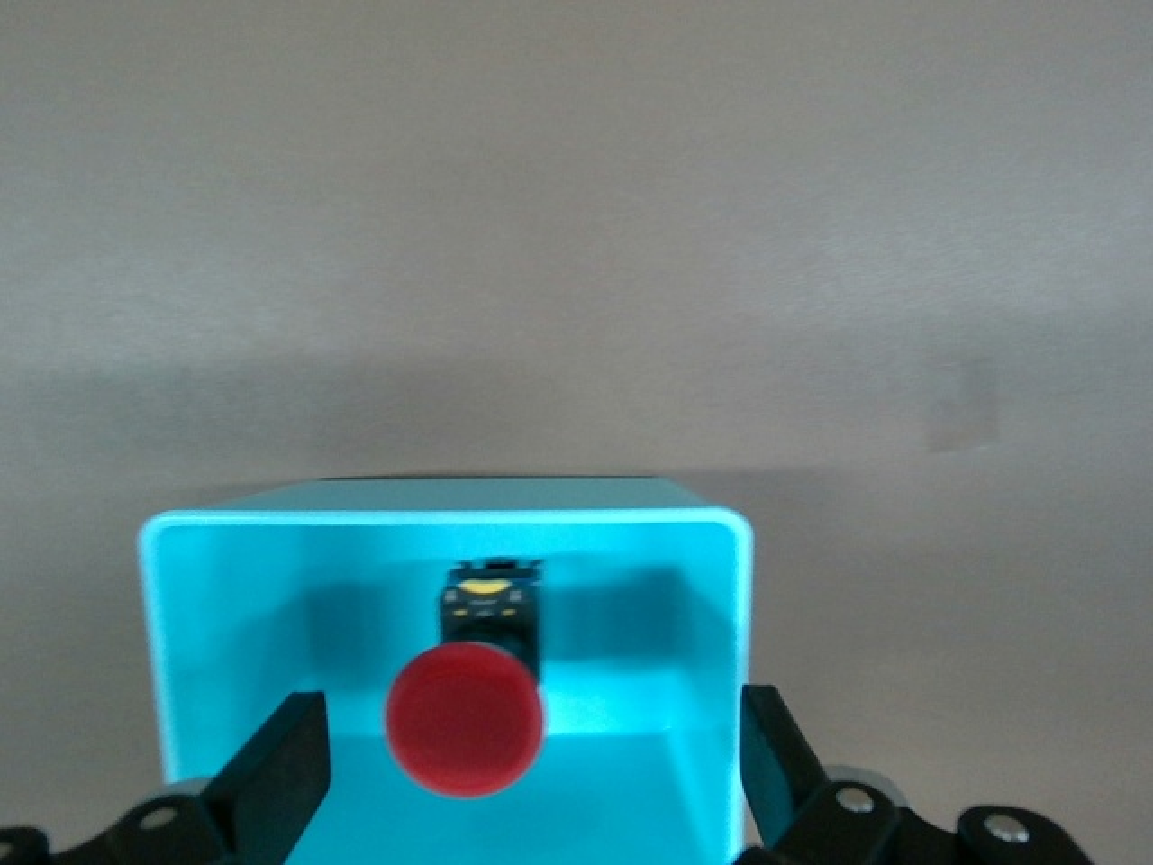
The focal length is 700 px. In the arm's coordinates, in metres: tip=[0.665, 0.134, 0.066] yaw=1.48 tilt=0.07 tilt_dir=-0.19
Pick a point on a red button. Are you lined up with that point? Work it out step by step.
Red button: at (462, 712)
Going straight down, the gripper lands at: (538, 704)
Offset right in the picture ≈ -0.017 m
Offset up in the picture ≈ 0.001 m
Picture right, in the arm's axes = (cos(yaw), sin(yaw)) = (cos(1.48), sin(1.48)) = (0.091, 0.996)
Picture up, in the arm's axes = (-sin(yaw), cos(yaw)) = (-0.996, 0.091)
Move = offset right × picture right + offset up × picture up = -0.017 × (0.091, 0.996) + 0.001 × (-0.996, 0.091) = (-0.003, -0.017) m
Goal = tip + move = (0.665, 0.134) + (-0.003, -0.017) = (0.662, 0.117) m
Distance to move = √((-0.003)² + (-0.017)²) = 0.017 m
Lined up (within 0.02 m)? 0.017 < 0.02, so yes
